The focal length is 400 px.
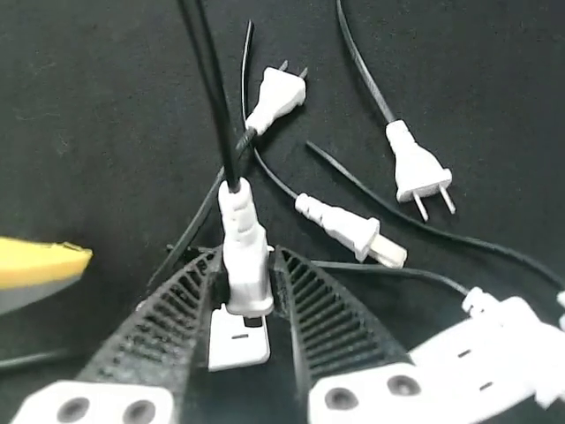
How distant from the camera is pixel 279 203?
0.642 ft

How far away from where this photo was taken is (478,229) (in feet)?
0.60

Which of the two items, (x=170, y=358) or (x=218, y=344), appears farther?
(x=218, y=344)

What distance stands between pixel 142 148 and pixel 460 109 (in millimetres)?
171

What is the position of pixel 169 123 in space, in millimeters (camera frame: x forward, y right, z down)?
(223, -60, -46)

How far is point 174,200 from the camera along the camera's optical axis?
20.0 cm

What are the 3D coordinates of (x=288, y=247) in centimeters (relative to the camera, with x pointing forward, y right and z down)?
(18.5, 0.5, 1.9)

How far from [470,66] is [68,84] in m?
0.23

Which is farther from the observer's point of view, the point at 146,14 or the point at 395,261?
the point at 146,14

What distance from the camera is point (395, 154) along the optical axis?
0.644 feet

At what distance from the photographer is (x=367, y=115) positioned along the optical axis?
0.22 metres

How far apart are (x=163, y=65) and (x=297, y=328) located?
0.20 metres

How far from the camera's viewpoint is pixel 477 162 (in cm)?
19.9

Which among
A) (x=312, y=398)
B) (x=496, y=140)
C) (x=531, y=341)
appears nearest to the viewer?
(x=312, y=398)

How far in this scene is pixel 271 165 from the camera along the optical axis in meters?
0.21

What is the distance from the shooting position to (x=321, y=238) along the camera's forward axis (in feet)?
0.61

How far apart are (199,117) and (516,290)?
0.17 meters

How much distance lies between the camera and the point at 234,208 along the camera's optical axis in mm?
116

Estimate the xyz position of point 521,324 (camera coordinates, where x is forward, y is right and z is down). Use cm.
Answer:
(13.9, 8.4, 4.1)

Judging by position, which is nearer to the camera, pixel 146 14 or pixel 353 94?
pixel 353 94

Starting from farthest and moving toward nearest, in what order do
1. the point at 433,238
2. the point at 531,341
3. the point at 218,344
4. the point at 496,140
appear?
1. the point at 496,140
2. the point at 433,238
3. the point at 218,344
4. the point at 531,341

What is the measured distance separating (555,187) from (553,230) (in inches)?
0.92

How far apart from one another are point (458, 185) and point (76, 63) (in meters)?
0.23
